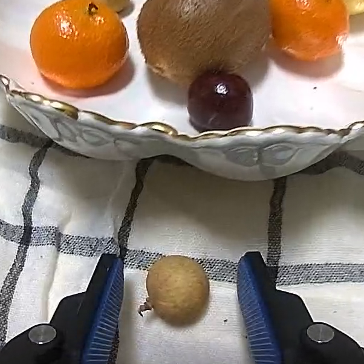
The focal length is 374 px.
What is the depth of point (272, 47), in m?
0.195
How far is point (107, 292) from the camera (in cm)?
10.1
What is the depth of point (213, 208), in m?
0.154
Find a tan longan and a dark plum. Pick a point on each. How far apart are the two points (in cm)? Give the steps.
Tan longan: pixel (177, 289), depth ~ 12.0 cm
Dark plum: pixel (220, 99), depth ~ 14.8 cm
Offset in the image plane ~ 7.0 cm
Depth offset = 14.8 - 12.0 = 2.8 cm
Total distance = sqrt(offset in the image plane**2 + depth offset**2) = sqrt(7.0**2 + 2.8**2) = 7.5 cm
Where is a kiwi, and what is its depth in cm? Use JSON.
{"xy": [204, 20], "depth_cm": 14.6}
